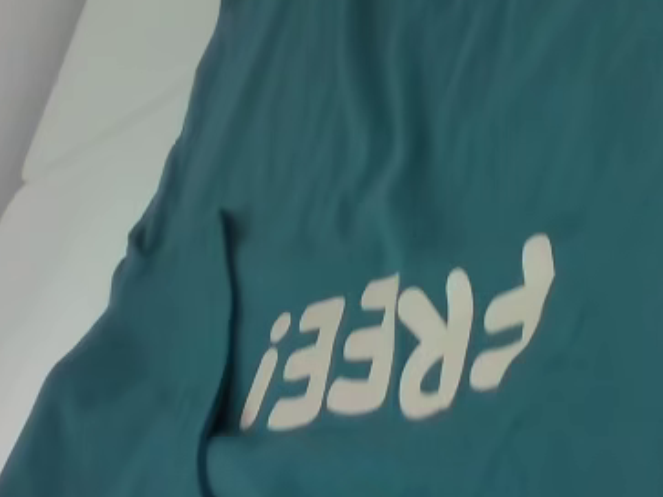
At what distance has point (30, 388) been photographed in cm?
69.3

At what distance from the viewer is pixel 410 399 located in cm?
36.8

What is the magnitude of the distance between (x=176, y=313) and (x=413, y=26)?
0.584 feet

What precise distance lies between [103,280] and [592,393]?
435 millimetres

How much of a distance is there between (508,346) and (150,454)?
209 mm

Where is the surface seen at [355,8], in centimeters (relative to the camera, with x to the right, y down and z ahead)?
(1.2, -11.4, 53.4)

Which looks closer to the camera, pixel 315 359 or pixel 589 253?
pixel 589 253

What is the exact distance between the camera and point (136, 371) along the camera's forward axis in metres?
0.530

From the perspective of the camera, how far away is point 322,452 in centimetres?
38.7

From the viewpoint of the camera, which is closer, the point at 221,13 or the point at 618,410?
the point at 618,410

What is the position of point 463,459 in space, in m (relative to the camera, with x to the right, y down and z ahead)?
(0.039, 0.063, 0.325)

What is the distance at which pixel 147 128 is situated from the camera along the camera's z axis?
0.728m

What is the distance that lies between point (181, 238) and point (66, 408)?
0.347 feet

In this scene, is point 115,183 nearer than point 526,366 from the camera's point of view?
No

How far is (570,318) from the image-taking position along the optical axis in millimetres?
313

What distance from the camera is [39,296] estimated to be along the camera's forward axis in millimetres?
758

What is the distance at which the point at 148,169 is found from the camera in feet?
2.271

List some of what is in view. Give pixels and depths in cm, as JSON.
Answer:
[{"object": "shirt", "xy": [592, 218], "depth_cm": 32.9}]
